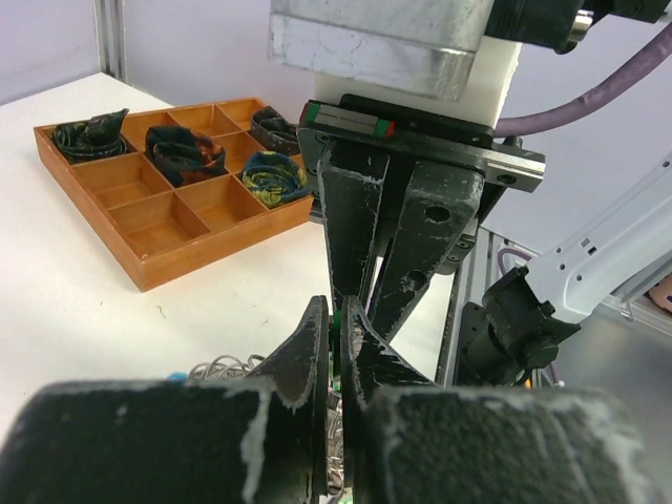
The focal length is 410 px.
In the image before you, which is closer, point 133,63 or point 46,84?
point 46,84

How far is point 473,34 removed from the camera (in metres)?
0.07

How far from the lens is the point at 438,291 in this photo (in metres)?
0.59

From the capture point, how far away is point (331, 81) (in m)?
0.14

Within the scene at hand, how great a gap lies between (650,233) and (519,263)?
0.37 meters

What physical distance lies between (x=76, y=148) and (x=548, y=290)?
1.809ft

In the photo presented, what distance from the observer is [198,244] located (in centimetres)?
45.7

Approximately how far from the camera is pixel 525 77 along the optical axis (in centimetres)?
57.8

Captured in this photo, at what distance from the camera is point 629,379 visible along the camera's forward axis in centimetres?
57.9

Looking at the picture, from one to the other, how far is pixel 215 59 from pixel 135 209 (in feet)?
1.23

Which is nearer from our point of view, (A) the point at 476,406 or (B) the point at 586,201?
(A) the point at 476,406

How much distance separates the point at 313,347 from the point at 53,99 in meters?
0.74

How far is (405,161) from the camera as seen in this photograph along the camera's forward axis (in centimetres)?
13.0

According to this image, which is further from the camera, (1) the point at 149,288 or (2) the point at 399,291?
(1) the point at 149,288

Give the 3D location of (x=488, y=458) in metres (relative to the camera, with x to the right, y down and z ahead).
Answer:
(0.011, 0.015, 0.030)

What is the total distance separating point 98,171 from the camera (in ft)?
1.63

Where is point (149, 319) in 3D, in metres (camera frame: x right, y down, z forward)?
(-0.201, 0.071, 0.424)

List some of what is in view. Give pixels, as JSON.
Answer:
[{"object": "green tag", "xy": [338, 320]}]
